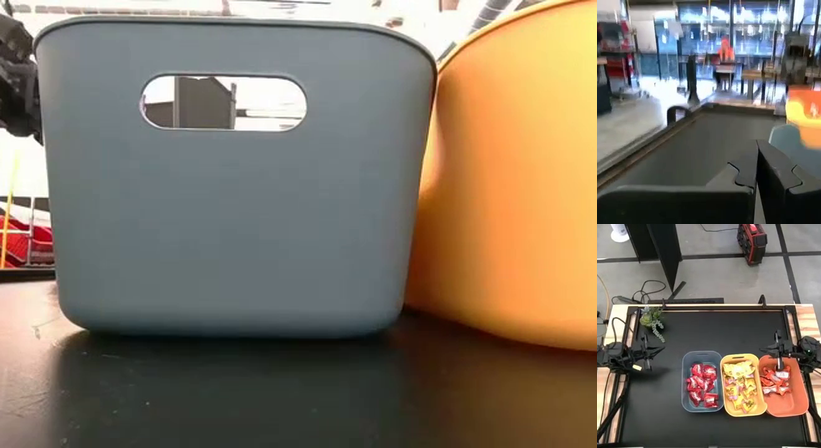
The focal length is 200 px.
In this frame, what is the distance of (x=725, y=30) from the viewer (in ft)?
12.013

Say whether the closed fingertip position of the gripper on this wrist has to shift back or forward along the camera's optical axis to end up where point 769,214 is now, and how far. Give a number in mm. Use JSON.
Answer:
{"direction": "back", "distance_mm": 32}

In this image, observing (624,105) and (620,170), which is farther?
(624,105)

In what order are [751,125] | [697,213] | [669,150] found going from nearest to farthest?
[697,213] < [669,150] < [751,125]

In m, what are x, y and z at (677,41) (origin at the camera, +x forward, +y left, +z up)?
(3.927, 0.578, 1.333)

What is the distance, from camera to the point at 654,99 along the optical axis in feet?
11.702

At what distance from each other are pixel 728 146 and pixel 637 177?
251 millimetres

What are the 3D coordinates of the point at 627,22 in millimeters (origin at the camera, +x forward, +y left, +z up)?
(3940, 1483, 1652)

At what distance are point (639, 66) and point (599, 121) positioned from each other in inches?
68.99

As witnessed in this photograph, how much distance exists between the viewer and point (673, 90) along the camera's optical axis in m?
4.061

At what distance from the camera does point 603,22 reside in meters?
3.716

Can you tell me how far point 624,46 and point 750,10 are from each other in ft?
7.852

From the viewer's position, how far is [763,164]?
0.269ft

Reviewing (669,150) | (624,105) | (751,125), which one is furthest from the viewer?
(624,105)

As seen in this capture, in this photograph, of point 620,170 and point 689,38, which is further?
point 689,38

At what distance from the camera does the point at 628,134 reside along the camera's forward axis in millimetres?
2375

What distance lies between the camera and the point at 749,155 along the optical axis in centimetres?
8.0

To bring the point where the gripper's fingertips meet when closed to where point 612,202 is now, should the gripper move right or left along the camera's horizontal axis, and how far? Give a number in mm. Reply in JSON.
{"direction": "left", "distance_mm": 42}

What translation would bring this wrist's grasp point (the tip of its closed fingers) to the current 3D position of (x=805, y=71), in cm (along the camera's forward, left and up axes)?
(53.4, -29.7, 15.8)

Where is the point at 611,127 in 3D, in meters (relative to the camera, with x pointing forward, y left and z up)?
(2.578, 1.154, -0.183)

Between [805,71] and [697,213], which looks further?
[805,71]

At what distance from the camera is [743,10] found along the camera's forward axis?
3497 millimetres

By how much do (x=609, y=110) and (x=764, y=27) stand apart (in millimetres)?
2854

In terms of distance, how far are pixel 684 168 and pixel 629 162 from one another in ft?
0.467

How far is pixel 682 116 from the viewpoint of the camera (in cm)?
78.5

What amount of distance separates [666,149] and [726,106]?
14.63 inches

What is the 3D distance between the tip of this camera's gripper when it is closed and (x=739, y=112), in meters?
0.766
